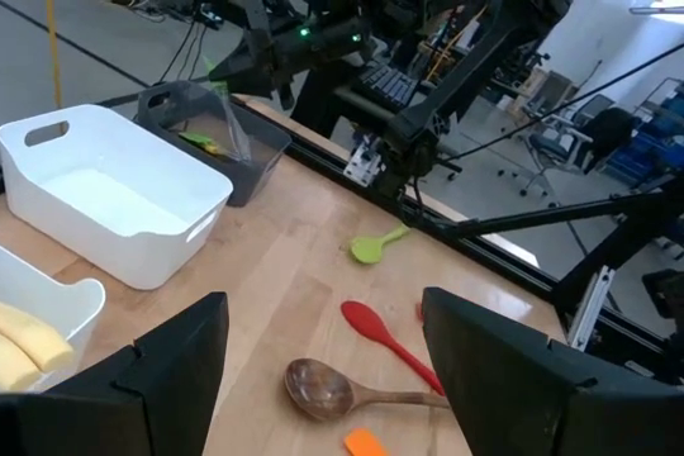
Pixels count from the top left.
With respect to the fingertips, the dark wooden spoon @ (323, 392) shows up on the right side of the frame.
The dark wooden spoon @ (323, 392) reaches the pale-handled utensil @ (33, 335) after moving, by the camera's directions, 17.2 cm left, 8.2 cm up and 13.1 cm back.
